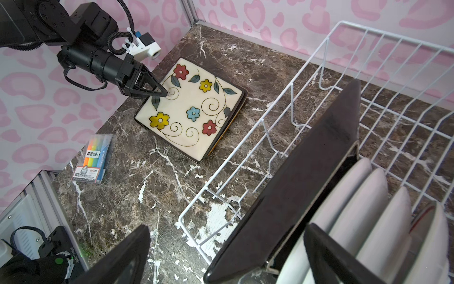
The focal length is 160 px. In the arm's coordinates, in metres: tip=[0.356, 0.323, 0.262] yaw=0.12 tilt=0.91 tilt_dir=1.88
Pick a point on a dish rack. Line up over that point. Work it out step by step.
Dish rack: at (391, 151)
Where the gripper would land: (234, 229)
Gap right in the image: about 0.272 m
Gap up in the image: about 0.115 m
Image right, in the arm's axes = (cos(yaw), sin(yaw)) = (cos(0.12), sin(0.12)) = (0.993, 0.120)
Image up, in the arm's axes = (-sin(yaw), cos(yaw)) = (-0.120, 0.993)
Move = gap right * image right + gap up * image up = 0.272 * (0.993, 0.120) + 0.115 * (-0.120, 0.993) = (0.256, 0.147) m
New position = tip + move = (0.356, 0.323) + (0.256, 0.147) = (0.612, 0.470) m
Distance to move = sqrt(0.256^2 + 0.147^2) = 0.295 m
Lined up before moving (within 0.02 m)? 0.295 >= 0.02, so no
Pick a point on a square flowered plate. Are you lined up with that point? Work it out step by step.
Square flowered plate: at (189, 117)
Where the gripper would land: (234, 229)
Gap right in the image: about -0.143 m
Gap up in the image: about 0.231 m
Image right, in the arm's axes = (cos(yaw), sin(yaw)) = (cos(0.12), sin(0.12)) = (0.993, 0.120)
Image up, in the arm's axes = (-sin(yaw), cos(yaw)) = (-0.120, 0.993)
Move = gap right * image right + gap up * image up = -0.143 * (0.993, 0.120) + 0.231 * (-0.120, 0.993) = (-0.170, 0.212) m
New position = tip + move = (0.356, 0.323) + (-0.170, 0.212) = (0.186, 0.535) m
Distance to move = sqrt((-0.170)^2 + 0.212^2) = 0.272 m
Lined up (within 0.02 m)? 0.272 >= 0.02, so no
